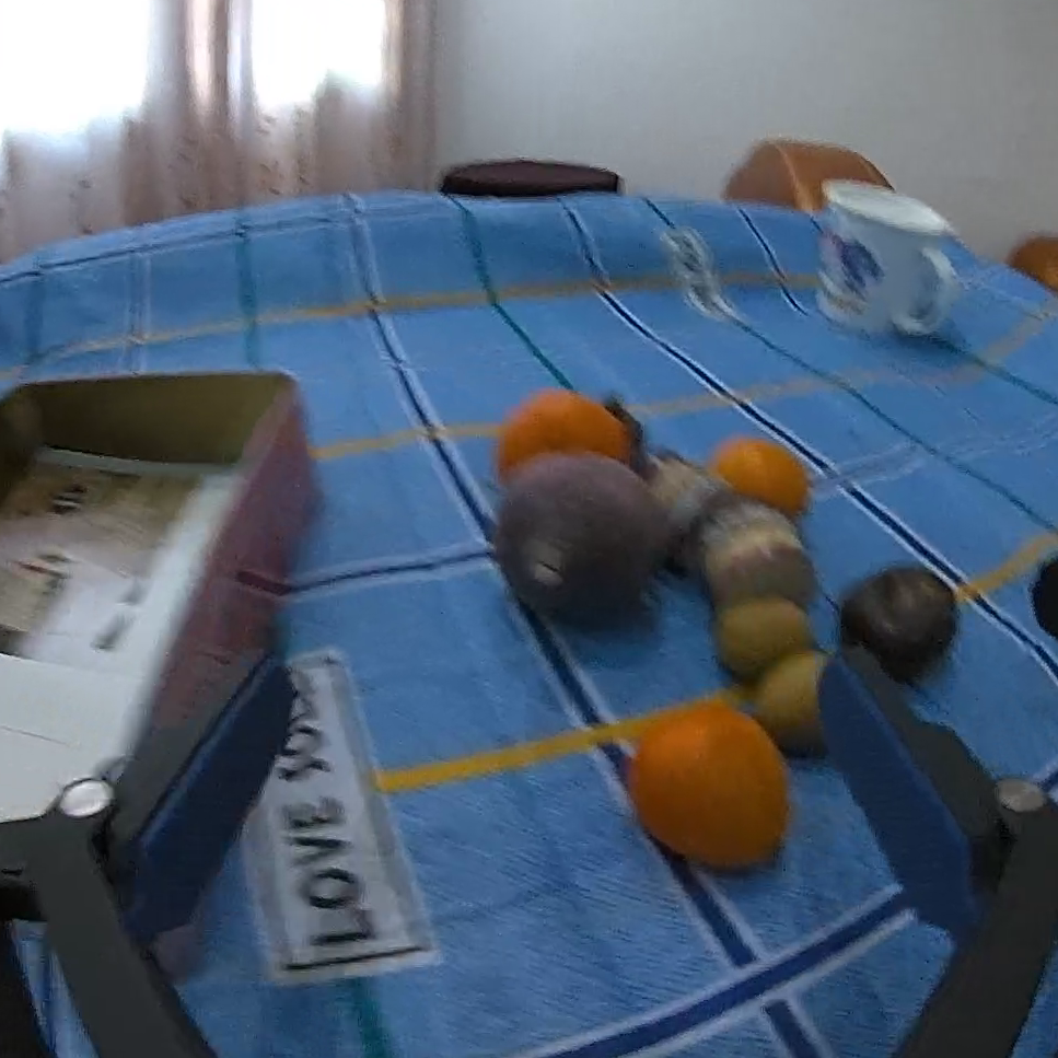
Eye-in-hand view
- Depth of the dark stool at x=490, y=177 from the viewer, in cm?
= 198.1
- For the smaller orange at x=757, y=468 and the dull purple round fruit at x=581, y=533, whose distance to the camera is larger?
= smaller orange
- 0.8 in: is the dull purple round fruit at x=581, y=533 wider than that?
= yes
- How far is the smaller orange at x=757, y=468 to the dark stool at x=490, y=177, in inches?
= 78.7
